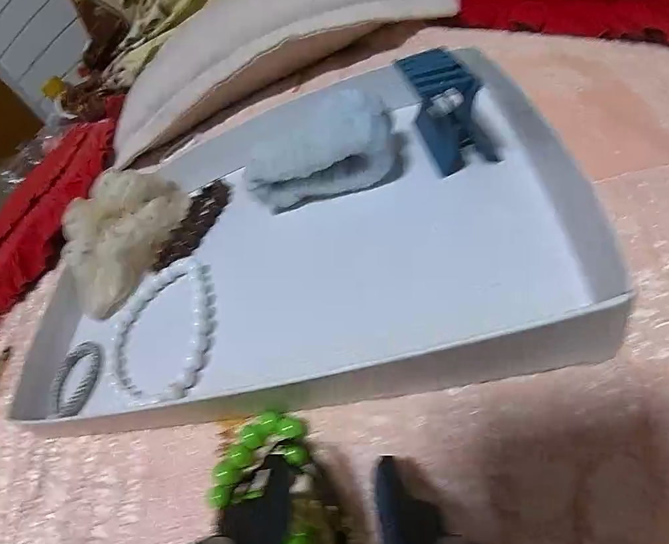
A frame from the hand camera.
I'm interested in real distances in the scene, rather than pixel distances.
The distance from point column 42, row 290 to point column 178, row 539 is 38.7 centimeters.
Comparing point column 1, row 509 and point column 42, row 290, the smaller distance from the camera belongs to point column 1, row 509.
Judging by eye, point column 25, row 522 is 17.6 centimeters from the camera.
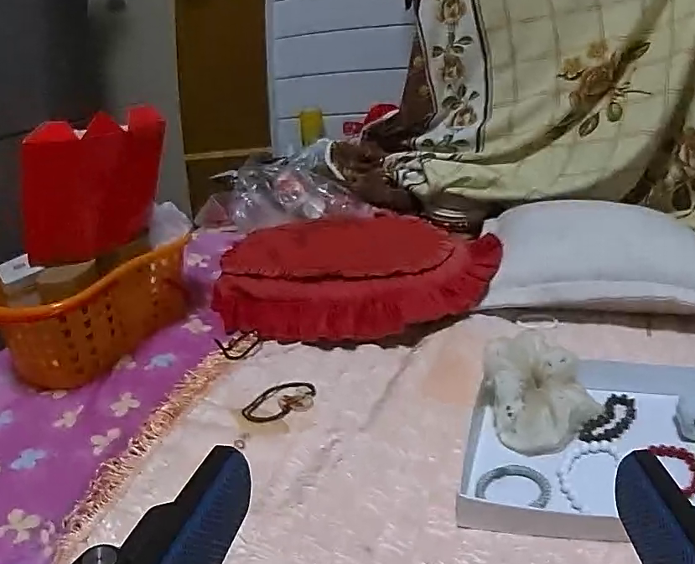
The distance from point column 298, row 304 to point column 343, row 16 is 102.7 centimeters.
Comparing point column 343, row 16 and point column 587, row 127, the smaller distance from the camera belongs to point column 587, row 127.
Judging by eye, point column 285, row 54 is 139.3 centimeters from the camera.
